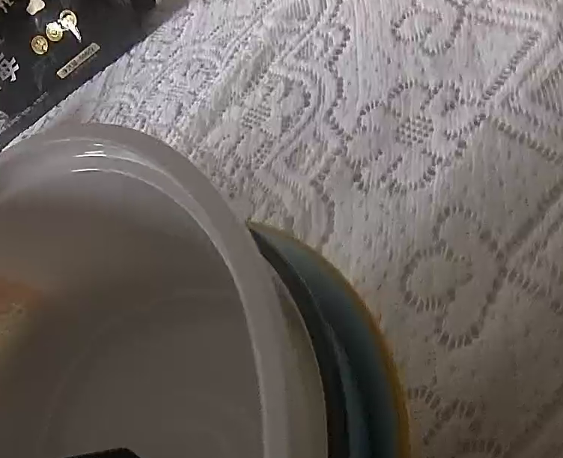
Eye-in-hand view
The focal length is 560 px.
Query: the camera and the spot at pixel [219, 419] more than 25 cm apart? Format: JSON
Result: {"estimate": false}
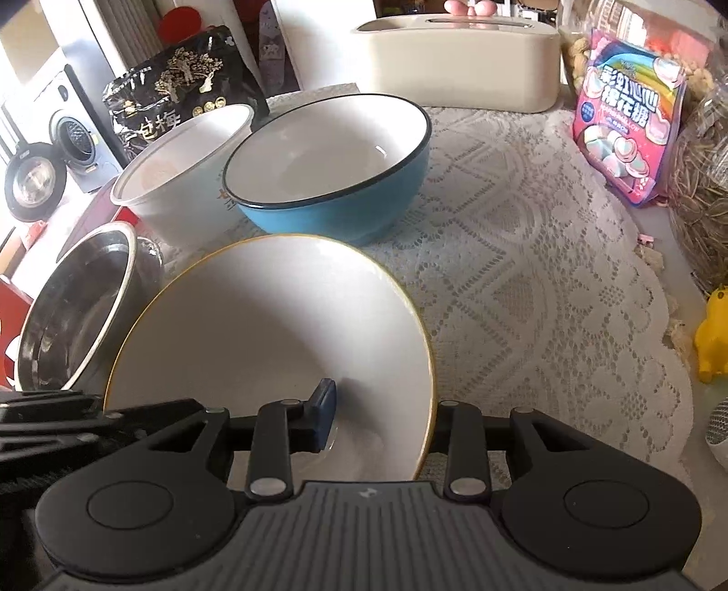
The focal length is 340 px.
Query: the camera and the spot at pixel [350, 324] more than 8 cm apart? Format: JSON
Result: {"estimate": true}
